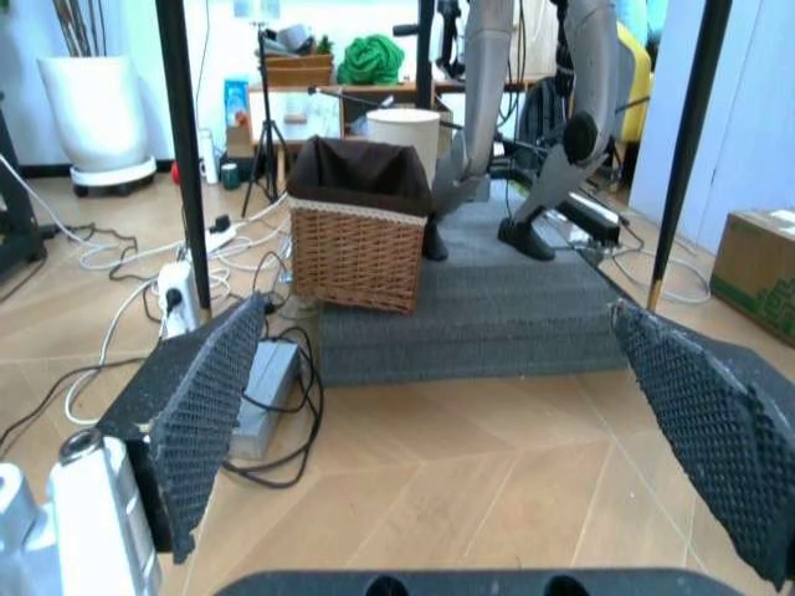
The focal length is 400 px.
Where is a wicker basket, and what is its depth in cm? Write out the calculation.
Pixel: (357, 255)
Opposite edges: (295, 247), (419, 265)
Apparent size = √((419 − 295)² + (265 − 247)²) = 125 px
Physical size ≈ 28.5 cm
Depth = focal length × physical size / apparent size = 400 × 28.5 / 125 = 91.2 cm
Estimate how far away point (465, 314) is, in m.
0.977
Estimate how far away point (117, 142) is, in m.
2.014
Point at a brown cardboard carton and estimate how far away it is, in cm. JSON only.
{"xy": [754, 263], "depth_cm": 116.7}
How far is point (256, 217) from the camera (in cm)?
180.4
